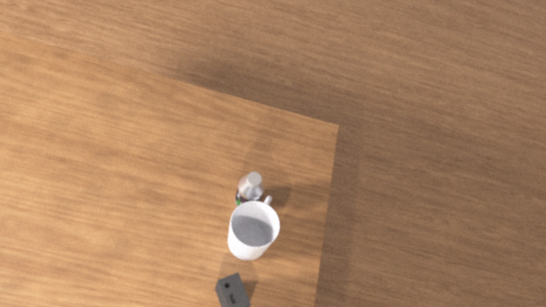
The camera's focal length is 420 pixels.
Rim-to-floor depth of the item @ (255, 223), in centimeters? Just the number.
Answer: 10
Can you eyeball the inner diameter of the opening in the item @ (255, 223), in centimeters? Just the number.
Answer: 9
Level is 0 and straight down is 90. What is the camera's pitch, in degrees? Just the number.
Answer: 57
